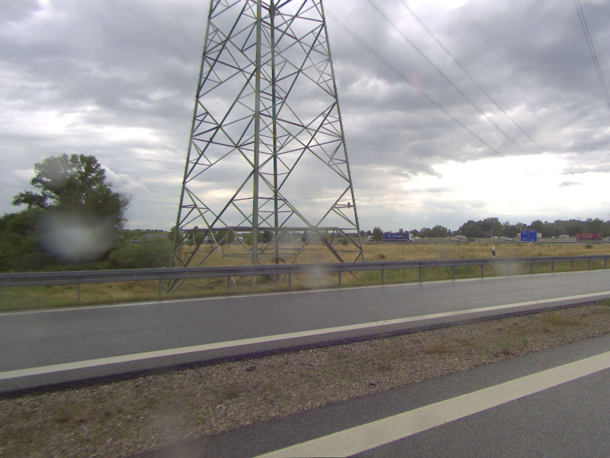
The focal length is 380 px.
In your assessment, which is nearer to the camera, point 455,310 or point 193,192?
point 455,310

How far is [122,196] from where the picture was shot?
47764 millimetres

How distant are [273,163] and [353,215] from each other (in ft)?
31.9

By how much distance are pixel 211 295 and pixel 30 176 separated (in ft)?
292

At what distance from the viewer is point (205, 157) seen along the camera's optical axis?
28648 mm

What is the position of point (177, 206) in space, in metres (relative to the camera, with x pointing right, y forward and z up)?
(-9.07, 27.43, 1.56)

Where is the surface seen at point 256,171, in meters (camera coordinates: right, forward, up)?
(-2.69, 21.58, 3.12)

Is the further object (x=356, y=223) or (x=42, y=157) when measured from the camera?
(x=42, y=157)

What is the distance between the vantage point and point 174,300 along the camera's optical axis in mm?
9778

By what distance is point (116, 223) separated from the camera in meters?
48.2

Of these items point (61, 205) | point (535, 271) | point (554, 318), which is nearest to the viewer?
point (554, 318)

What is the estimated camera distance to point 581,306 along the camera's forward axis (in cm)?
794

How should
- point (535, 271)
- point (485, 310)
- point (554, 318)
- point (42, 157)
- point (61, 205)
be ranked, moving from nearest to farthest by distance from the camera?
point (554, 318) < point (485, 310) < point (535, 271) < point (61, 205) < point (42, 157)

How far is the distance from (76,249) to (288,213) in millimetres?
26112

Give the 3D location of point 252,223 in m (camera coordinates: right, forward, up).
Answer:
(-2.84, 20.92, 0.28)

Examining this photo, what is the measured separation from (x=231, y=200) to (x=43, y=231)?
130ft

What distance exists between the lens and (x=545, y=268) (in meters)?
19.2

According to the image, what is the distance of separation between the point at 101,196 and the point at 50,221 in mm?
7087

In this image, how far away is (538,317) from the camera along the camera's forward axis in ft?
22.1

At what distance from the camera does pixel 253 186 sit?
69.4 ft

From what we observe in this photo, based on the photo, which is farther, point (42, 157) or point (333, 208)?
point (42, 157)

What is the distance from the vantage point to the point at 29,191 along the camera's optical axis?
270 ft

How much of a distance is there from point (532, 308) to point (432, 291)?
3.21 m
